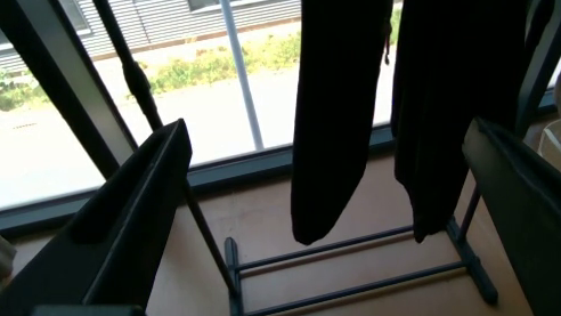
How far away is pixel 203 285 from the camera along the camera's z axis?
1219 millimetres

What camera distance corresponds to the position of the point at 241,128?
1.454 m

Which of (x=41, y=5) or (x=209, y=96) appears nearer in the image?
(x=41, y=5)

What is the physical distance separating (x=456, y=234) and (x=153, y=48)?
1153 millimetres

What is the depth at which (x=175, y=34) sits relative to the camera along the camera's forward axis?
1146mm

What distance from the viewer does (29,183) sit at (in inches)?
50.11

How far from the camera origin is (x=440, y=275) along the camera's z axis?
3.711ft

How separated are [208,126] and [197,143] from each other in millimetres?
91

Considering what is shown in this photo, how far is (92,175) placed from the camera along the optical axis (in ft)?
4.278

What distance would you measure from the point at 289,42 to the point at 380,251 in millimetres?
765

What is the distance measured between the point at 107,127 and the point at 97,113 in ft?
0.203

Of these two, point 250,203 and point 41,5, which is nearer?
point 41,5

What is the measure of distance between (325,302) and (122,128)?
0.879 m

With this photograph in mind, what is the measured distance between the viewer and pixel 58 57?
974 millimetres

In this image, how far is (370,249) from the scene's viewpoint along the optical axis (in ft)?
4.019

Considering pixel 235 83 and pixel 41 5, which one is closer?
pixel 41 5

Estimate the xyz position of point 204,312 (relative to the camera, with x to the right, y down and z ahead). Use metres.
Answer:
(-0.230, 0.470, 1.155)

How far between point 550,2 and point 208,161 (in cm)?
122.0

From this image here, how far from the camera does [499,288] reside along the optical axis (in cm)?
107.8

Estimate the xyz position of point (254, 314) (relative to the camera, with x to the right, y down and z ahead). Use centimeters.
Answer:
(-7.4, 45.8, 110.3)

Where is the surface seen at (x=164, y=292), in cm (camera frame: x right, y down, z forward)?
(-36.9, 43.0, 121.5)
